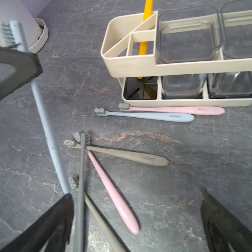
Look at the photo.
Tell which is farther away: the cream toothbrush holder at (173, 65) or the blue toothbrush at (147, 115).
blue toothbrush
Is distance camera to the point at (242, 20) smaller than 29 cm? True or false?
True
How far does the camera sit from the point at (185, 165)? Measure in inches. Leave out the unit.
8.5
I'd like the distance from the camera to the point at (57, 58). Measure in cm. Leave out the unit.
39.9
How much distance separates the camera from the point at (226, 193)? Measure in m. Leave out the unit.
0.189
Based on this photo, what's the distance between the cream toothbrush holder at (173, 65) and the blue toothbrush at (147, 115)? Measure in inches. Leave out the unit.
4.0
